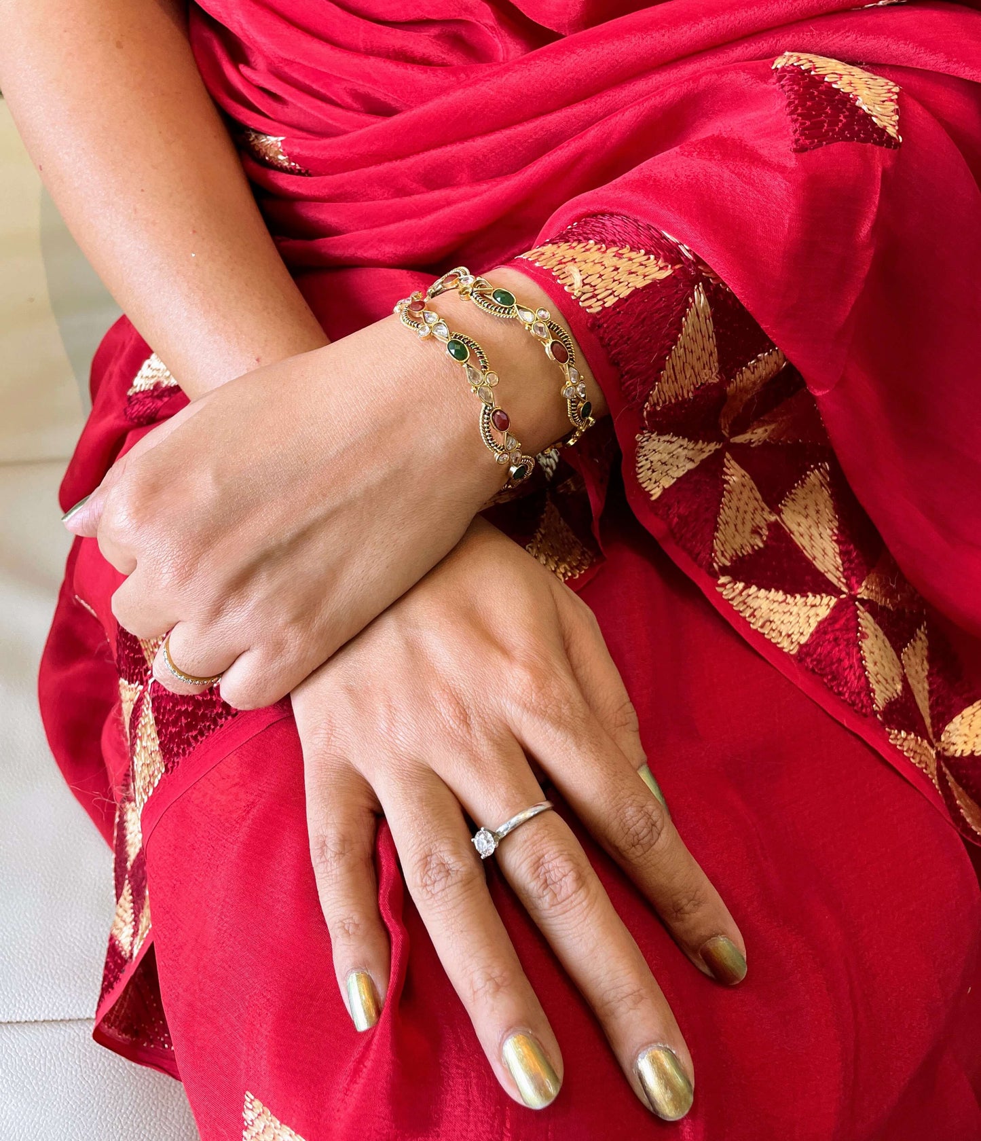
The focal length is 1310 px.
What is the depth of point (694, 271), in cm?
35.6
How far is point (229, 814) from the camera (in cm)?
35.1
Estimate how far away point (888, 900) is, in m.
0.355
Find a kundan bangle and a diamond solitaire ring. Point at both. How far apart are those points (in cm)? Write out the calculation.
Kundan bangle: pixel (477, 384), depth: about 34.9 cm
Diamond solitaire ring: pixel (499, 834), depth: about 32.5 cm
Offset in the image plane: about 11.6 cm
Depth offset = 34.9 - 32.5 = 2.4 cm
Distance = sqrt(offset in the image plane^2 + depth offset^2) = sqrt(11.6^2 + 2.4^2) = 11.8 cm
